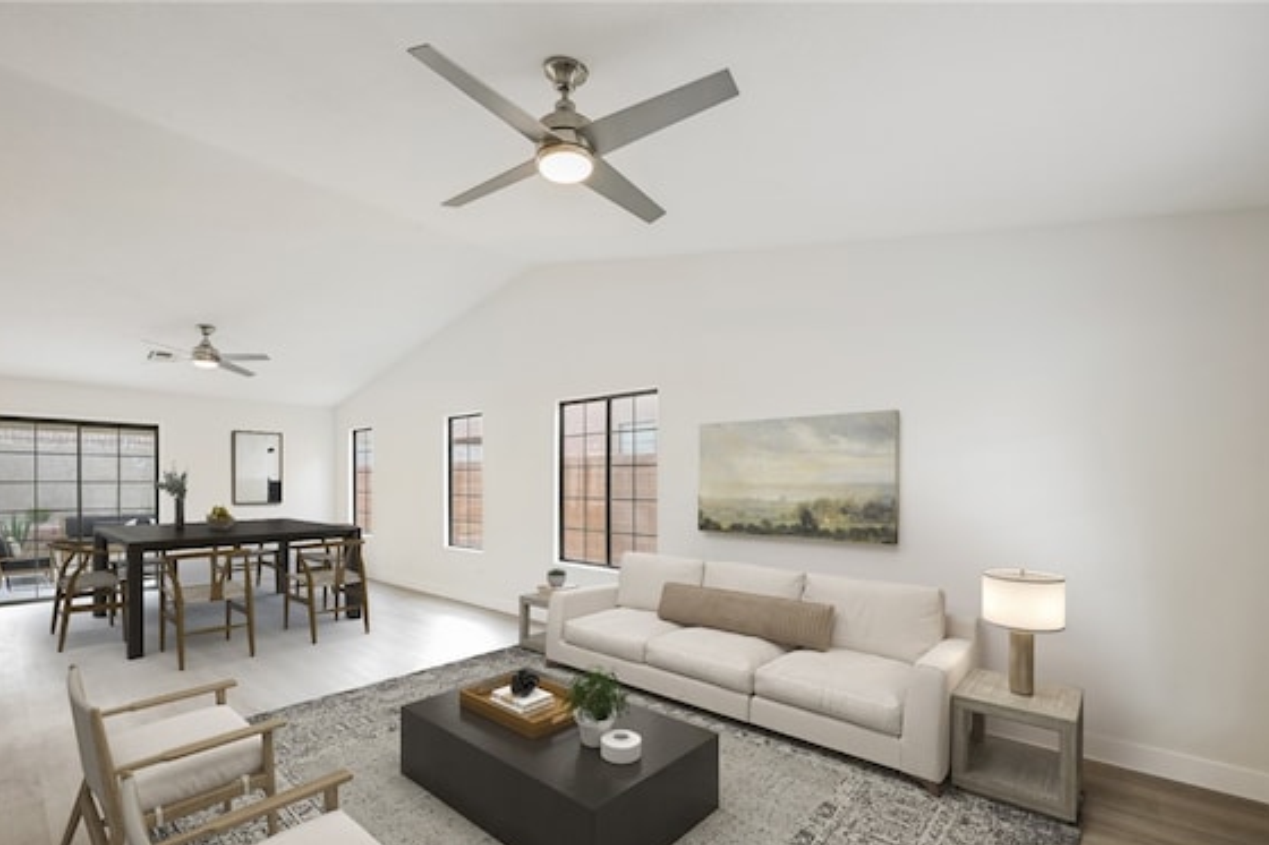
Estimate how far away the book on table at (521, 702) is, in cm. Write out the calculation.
Edges: (489, 698), (554, 700)
Physical size ≈ 29.8 cm
Size in pixels = √((554 - 489)² + (700 - 698)²) = 65 px
Focal length ≈ 600 px
Depth = focal length × physical size / size in pixels = 600 × 29.8 / 65 = 275.1 cm
